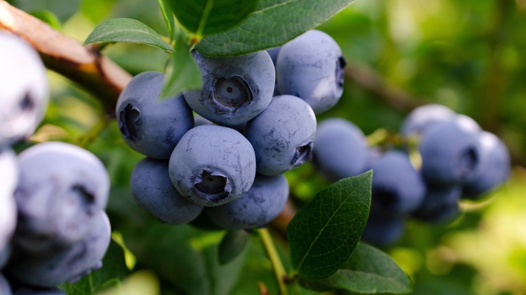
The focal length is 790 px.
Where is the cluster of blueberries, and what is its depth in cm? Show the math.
Position in the image: (229, 131)
Edges: (132, 194), (342, 58)
Size in pixels = sqrt((342 - 132)^2 + (194 - 58)^2) = 250 px
Real size: about 4.5 cm
Distance = focal length * real size / size in pixels = 790 * 4.5 / 250 = 14.2 cm
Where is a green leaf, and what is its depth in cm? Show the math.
Position in the image: (330, 227)
Edges: (300, 276), (369, 171)
Size in pixels = sqrt((369 - 300)^2 + (276 - 171)^2) = 126 px
Real size: about 2.4 cm
Distance = focal length * real size / size in pixels = 790 * 2.4 / 126 = 15.0 cm
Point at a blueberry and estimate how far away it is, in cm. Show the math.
Position in the image: (58, 194)
Edges: (36, 251), (75, 146)
Size in pixels = sqrt((75 - 36)^2 + (251 - 146)^2) = 112 px
Real size: about 1.6 cm
Distance = focal length * real size / size in pixels = 790 * 1.6 / 112 = 11.3 cm
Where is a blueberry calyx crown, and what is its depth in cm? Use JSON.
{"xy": [230, 94], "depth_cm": 13.9}
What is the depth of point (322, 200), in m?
0.153
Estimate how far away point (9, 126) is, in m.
0.108
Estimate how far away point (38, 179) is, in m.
0.111
